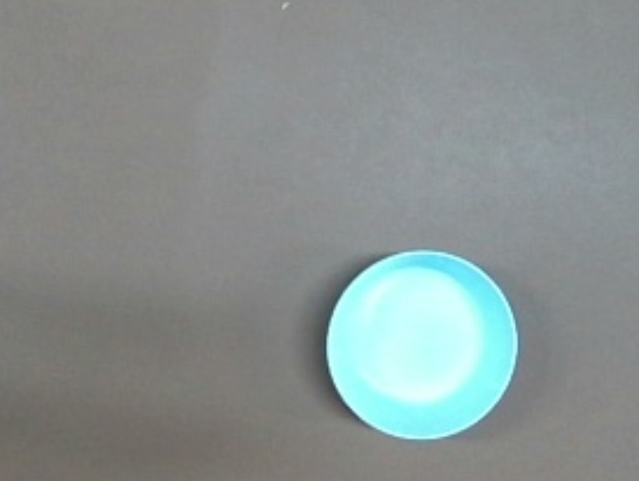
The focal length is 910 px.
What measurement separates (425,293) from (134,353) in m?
0.20

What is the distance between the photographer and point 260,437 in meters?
0.62

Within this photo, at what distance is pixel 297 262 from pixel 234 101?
0.375 feet

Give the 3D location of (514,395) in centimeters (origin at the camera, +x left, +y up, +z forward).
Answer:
(-13.4, -10.7, 61.5)

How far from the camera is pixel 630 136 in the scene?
608mm

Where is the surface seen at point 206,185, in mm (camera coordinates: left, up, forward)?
(76, 36, 608)

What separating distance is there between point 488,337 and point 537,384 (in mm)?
56

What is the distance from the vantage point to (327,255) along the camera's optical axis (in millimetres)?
611

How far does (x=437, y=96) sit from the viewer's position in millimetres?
606

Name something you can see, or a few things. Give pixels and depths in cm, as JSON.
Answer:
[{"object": "blue bowl", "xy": [425, 346], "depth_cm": 60.5}]

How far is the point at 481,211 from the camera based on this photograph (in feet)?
2.00

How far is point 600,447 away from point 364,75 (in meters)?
0.30

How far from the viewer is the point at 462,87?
606 mm

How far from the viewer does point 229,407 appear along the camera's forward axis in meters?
0.61

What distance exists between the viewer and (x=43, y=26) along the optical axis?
603 mm
